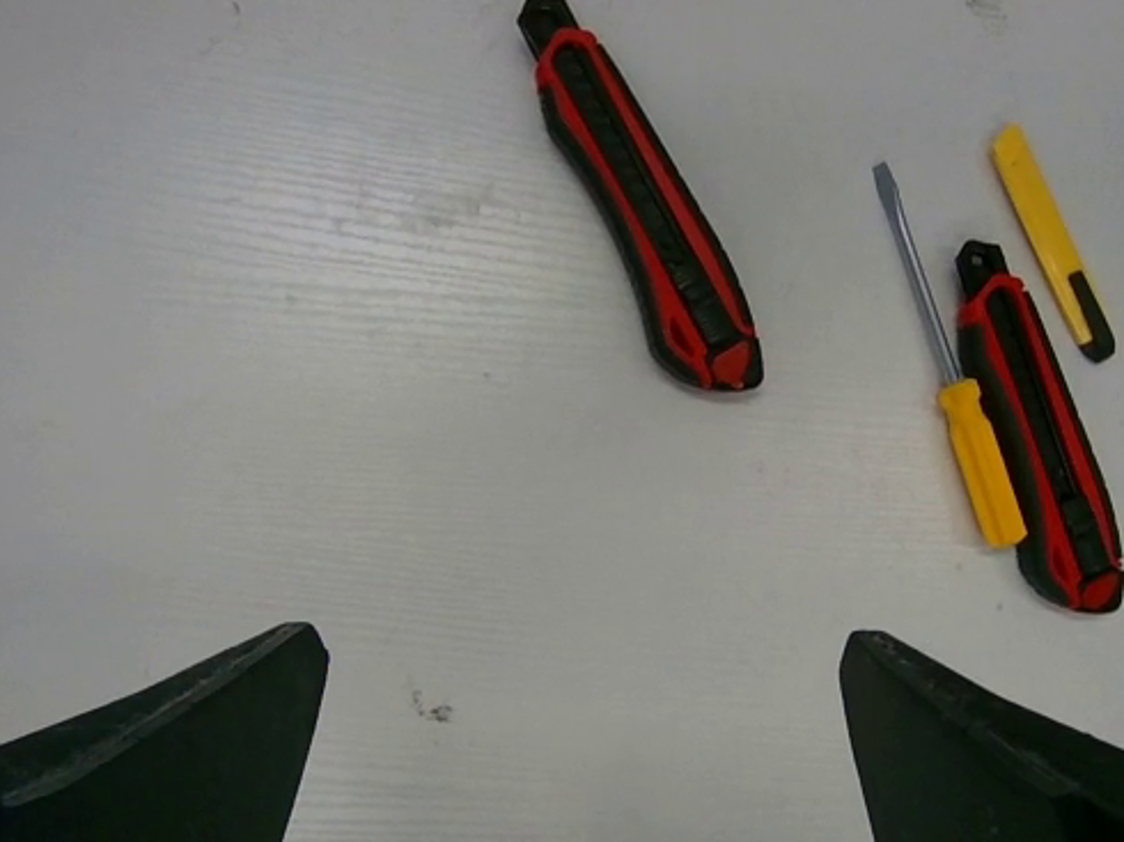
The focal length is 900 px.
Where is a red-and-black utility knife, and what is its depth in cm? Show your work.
Pixel: (698, 317)
Edges: (601, 211), (678, 175)
Size in the image = sqrt((678 - 601)**2 + (211 - 175)**2) = 85 px
Physical size ~ 3.1 cm
Distance from the camera = focal length * physical size / size in the image = 900 * 3.1 / 85 = 32.8 cm
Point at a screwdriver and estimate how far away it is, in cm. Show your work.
Pixel: (982, 466)
Edges: (882, 164), (1009, 545)
Size in the image = sqrt((1009 - 882)**2 + (545 - 164)**2) = 402 px
Physical size ~ 15.9 cm
Distance from the camera = focal length * physical size / size in the image = 900 * 15.9 / 402 = 35.6 cm
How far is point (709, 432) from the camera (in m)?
0.351
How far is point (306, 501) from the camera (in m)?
0.332
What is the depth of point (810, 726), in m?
0.364
